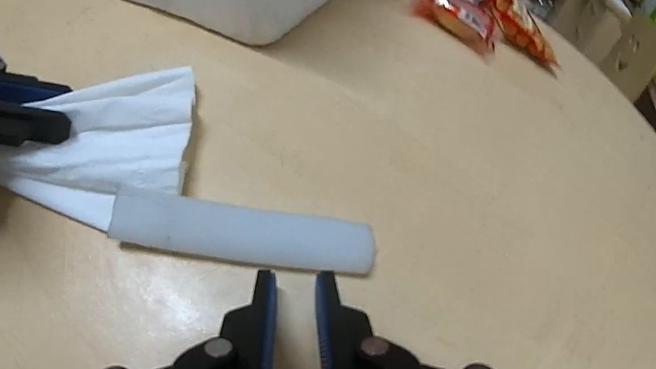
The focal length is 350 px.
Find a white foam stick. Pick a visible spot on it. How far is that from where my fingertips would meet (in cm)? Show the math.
Where the fingertips would meet: pixel (297, 287), depth ≈ 12.9 cm
White foam stick: pixel (151, 218), depth ≈ 12.8 cm
Ahead = object depth - fingertip depth = 12.8 - 12.9 = -0.1 cm
Right of the fingertips ≈ -5.8 cm
Down from the fingertips ≈ -2.6 cm
Total distance = sqrt(ahead^2 + right^2 + down^2) = sqrt((-0.1)^2 + (-5.8)^2 + (-2.6)^2) = 6.4 cm
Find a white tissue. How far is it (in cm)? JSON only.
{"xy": [129, 137], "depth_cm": 14.4}
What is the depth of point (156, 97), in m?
0.15
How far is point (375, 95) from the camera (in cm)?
19.3
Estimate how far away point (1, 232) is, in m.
0.12
